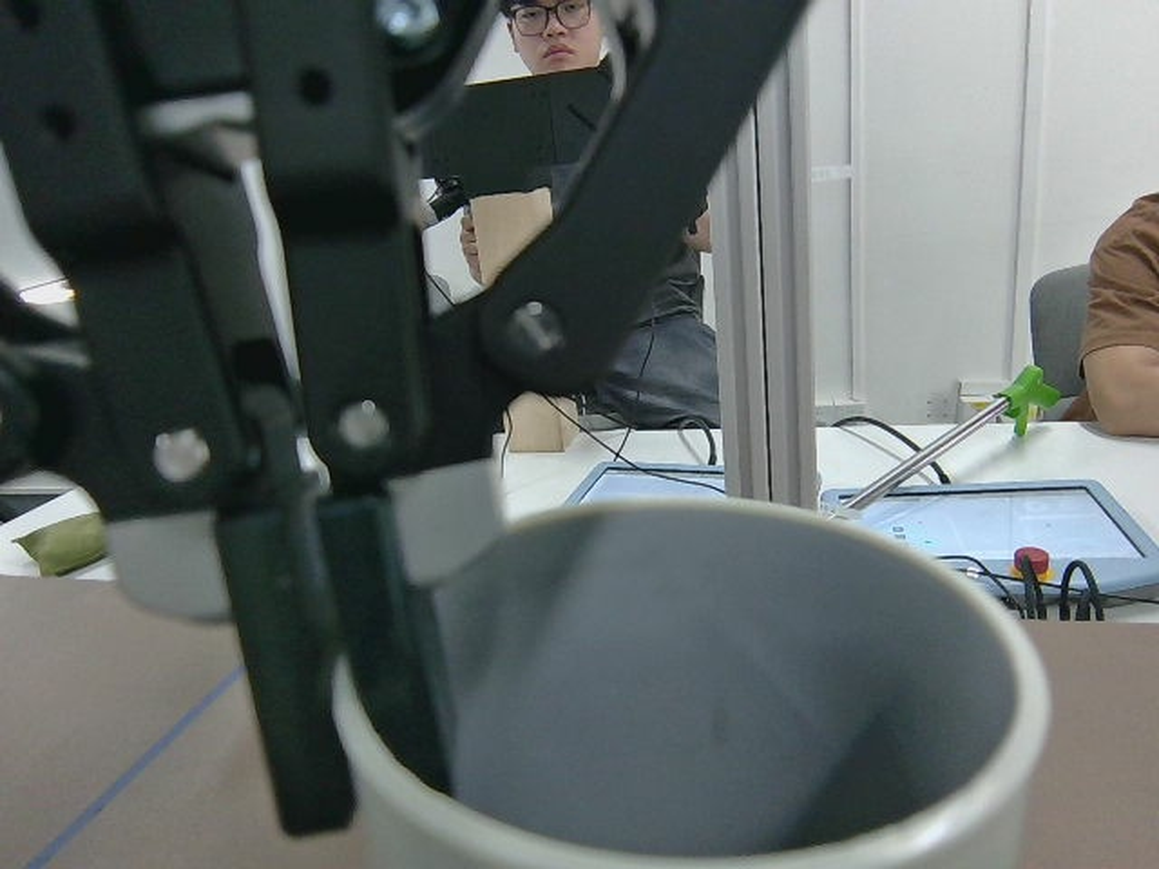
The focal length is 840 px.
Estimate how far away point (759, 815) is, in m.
0.148
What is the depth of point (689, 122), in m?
0.087
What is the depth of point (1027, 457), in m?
1.079
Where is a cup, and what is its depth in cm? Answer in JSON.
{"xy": [698, 683], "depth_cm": 14.7}
